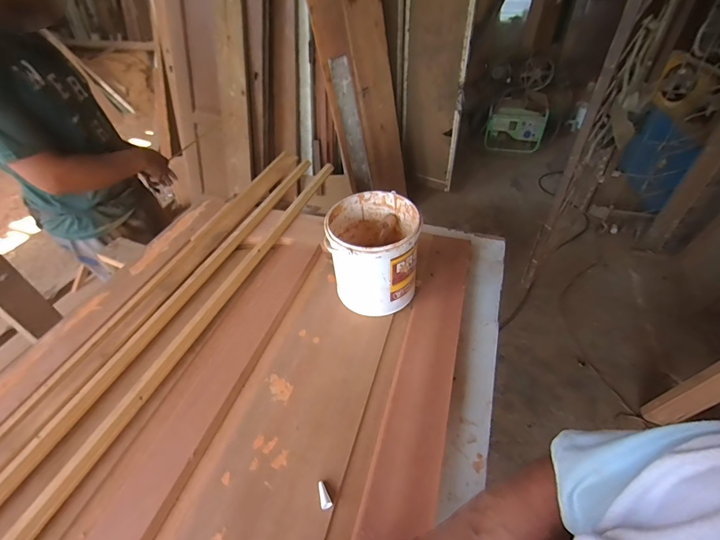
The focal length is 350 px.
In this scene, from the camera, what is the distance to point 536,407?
148.7 centimetres

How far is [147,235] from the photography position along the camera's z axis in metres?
1.22

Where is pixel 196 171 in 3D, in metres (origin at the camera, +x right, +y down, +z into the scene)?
(-1.060, -0.640, 2.250)

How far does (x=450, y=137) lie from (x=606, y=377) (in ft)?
5.22

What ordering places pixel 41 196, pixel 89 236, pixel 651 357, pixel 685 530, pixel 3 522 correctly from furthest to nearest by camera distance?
pixel 651 357 → pixel 89 236 → pixel 41 196 → pixel 3 522 → pixel 685 530

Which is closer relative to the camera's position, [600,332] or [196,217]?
[196,217]

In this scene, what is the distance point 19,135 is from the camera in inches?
31.63

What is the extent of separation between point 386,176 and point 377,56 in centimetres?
69.6

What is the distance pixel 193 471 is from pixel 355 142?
199.7cm

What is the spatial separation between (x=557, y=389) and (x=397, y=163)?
5.323 feet

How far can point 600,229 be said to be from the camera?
224.3 centimetres

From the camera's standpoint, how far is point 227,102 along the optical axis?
188.9 cm

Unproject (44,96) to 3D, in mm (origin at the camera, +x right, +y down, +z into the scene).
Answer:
(-772, -424, 849)

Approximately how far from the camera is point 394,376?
2.058 feet

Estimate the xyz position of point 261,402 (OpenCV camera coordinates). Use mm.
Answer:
(-172, 231, 605)

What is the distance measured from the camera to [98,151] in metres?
1.00

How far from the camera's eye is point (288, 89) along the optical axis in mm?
1917

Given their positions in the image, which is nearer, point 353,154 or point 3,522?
point 3,522

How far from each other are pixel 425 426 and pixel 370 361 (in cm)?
15.5

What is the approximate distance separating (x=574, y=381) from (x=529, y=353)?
210mm

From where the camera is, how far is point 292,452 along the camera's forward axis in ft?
1.78

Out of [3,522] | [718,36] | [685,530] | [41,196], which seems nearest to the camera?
[685,530]

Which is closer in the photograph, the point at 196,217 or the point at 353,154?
the point at 196,217
